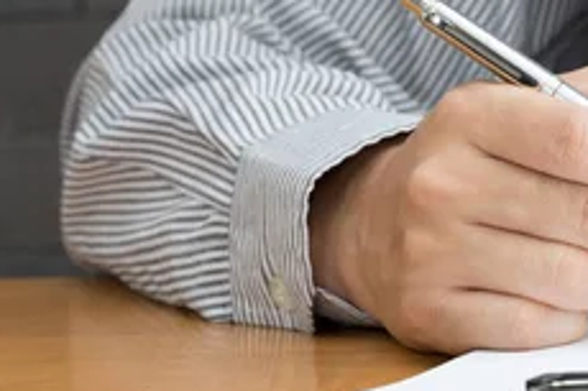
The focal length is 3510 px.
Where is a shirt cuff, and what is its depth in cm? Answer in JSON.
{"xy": [287, 215], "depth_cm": 114.6}
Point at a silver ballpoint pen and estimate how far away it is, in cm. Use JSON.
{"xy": [538, 80], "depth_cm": 104.9}
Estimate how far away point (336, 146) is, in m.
1.147
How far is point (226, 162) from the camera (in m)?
1.190
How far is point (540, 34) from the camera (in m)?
1.435
